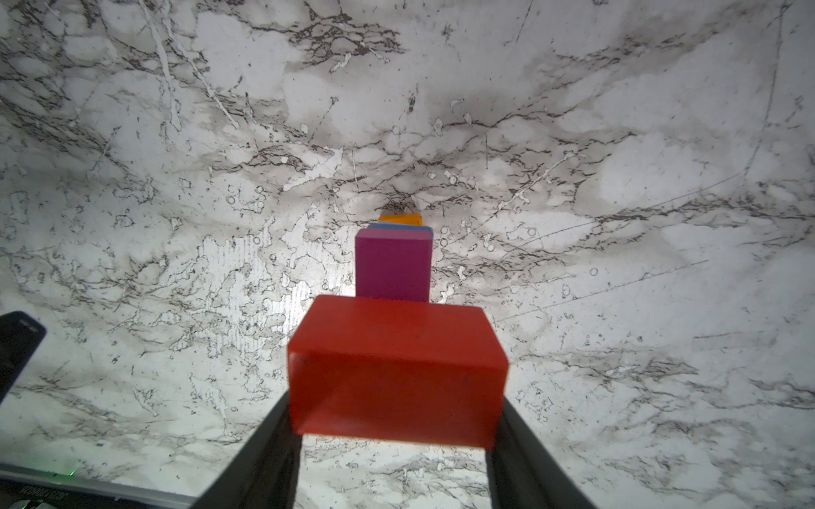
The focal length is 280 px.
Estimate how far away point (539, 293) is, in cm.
20.7
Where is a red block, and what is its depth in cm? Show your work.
Location: (397, 368)
Edge pixels: (288, 362), (505, 379)
Size in the image = sqrt((505 - 288)^2 + (379 - 362)^2) = 218 px
Physical size: about 5.7 cm
Distance = focal length * physical size / size in the image = 280 * 5.7 / 218 = 7.3 cm
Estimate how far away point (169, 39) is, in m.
0.17
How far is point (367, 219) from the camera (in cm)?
19.8
